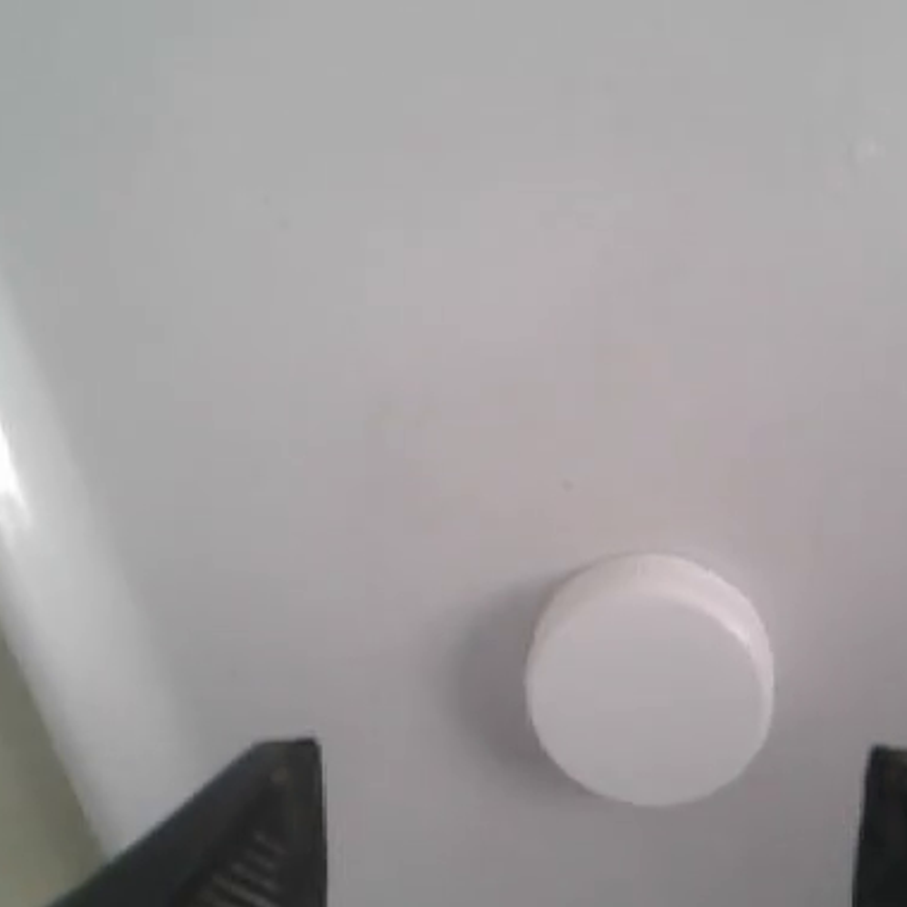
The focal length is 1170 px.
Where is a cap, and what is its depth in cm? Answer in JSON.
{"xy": [652, 679], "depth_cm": 18.1}
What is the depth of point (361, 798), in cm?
21.0
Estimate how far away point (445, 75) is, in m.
0.16
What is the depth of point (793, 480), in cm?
17.9
